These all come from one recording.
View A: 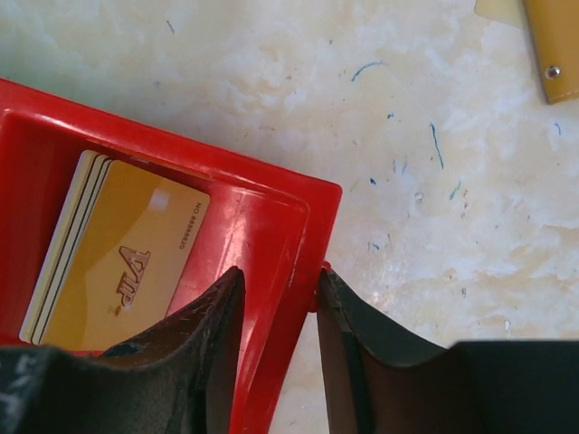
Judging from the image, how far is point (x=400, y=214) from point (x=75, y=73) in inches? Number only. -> 7.3
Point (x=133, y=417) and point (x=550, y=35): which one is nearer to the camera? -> point (x=133, y=417)
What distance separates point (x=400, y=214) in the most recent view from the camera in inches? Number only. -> 8.1
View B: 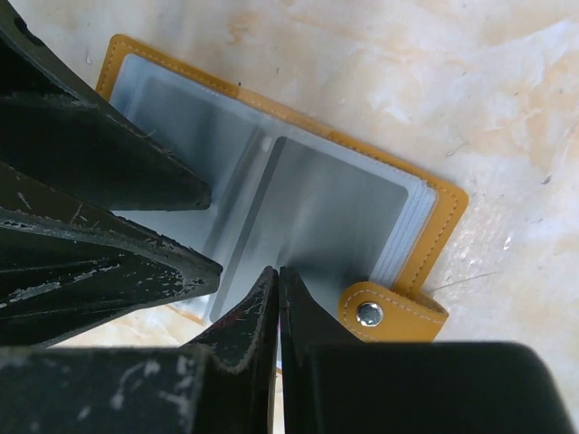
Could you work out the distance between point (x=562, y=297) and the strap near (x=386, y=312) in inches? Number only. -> 2.8
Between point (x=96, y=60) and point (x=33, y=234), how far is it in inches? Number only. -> 4.4
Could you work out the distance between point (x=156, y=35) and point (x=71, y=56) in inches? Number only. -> 1.7
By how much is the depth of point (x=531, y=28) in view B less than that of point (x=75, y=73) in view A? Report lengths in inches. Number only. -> 2.5
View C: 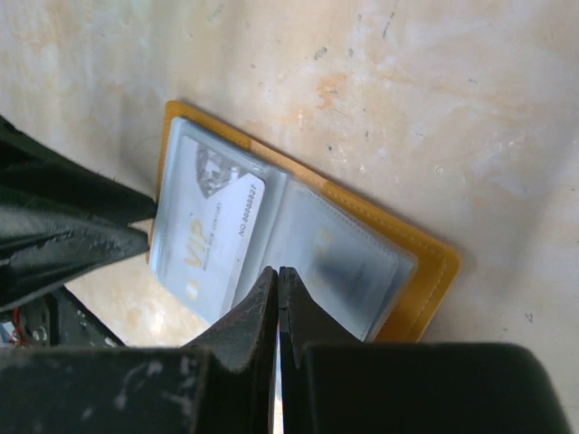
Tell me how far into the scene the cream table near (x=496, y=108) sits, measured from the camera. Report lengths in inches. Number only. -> 4.7
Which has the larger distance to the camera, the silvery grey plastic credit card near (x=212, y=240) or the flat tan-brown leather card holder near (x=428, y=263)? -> silvery grey plastic credit card
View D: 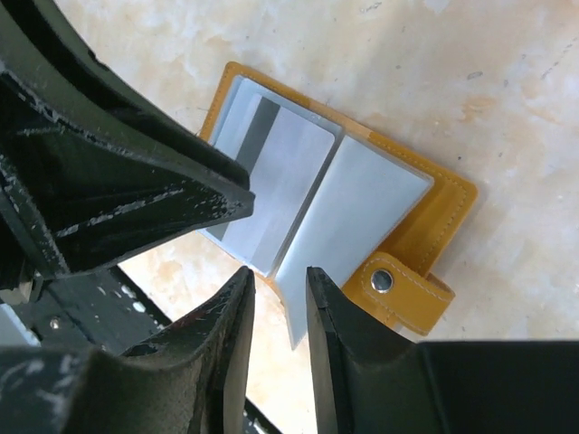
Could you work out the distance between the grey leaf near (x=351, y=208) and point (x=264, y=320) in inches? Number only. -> 3.7
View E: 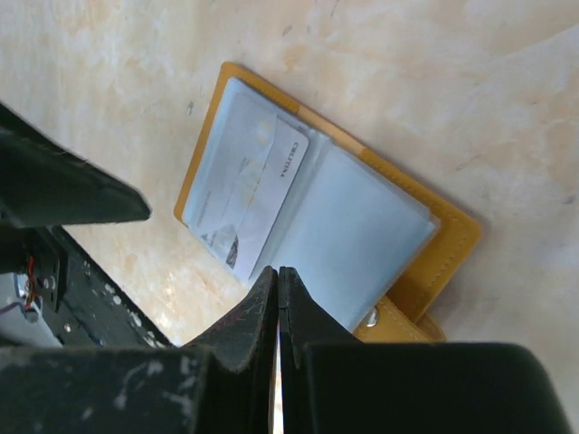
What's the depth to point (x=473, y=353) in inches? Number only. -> 1.3
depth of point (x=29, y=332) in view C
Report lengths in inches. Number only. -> 14.8
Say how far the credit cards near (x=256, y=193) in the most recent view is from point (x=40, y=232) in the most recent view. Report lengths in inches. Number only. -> 13.0
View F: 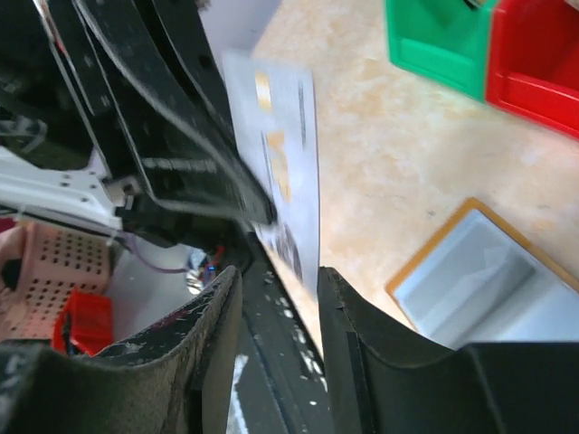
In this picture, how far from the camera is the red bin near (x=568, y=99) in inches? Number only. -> 8.9
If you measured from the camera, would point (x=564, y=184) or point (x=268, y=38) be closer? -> point (x=564, y=184)
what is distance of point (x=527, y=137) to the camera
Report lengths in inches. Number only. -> 11.2
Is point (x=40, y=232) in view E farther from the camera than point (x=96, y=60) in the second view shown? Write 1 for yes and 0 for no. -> 1
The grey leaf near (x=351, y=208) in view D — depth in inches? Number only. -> 7.3
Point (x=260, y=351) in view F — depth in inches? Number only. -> 17.1
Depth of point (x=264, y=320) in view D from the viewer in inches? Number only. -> 9.3
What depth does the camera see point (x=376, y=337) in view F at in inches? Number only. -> 3.2
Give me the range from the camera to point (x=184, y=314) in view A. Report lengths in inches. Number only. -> 3.8
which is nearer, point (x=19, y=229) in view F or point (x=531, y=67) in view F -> point (x=531, y=67) in view F
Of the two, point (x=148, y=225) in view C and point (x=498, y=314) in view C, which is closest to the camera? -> point (x=498, y=314) in view C
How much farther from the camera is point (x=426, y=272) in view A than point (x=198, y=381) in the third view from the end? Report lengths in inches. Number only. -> 6.0
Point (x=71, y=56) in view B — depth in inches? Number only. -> 6.9
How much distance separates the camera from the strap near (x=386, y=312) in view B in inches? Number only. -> 5.6
